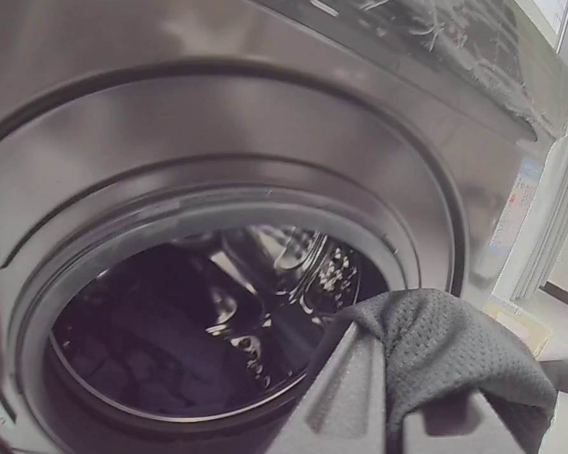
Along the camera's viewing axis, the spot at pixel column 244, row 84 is sixteen centimetres out.
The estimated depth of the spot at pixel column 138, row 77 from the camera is fourteen centimetres.
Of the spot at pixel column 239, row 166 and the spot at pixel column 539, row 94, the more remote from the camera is the spot at pixel column 539, row 94.
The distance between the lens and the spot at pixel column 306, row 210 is twenty-one centimetres.
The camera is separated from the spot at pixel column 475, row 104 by twenty-one centimetres.
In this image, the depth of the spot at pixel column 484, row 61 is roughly nineteen centimetres.
